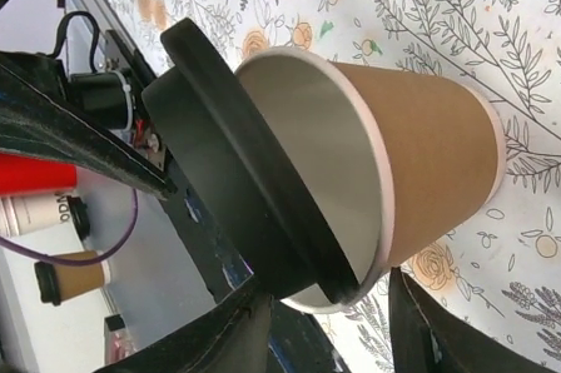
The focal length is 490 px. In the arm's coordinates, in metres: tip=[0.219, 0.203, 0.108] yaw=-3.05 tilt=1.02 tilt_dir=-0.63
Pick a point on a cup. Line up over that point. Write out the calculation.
Cup: pixel (397, 152)
Spot straight below the gripper: (510, 225)
Error right in the picture ≈ 0.014 m, ignoring height (the point only appears left of the landing spot because of the viewpoint)
Error up in the picture ≈ 0.040 m
Picture right, in the arm's axes = (cos(yaw), sin(yaw)) = (cos(-3.05), sin(-3.05)) = (-0.996, -0.091)
Picture up, in the arm's axes = (-sin(yaw), cos(yaw)) = (0.091, -0.996)
Move = error right · picture right + error up · picture up = 0.014 · (-0.996, -0.091) + 0.040 · (0.091, -0.996) = (-0.010, -0.041) m
Goal = tip + move = (0.219, 0.203) + (-0.010, -0.041) = (0.209, 0.162) m
Length of the move = √((-0.010)² + (-0.041)²) = 0.042 m
Lined up to begin with (within 0.02 m)? 0.042 ≥ 0.02, so no
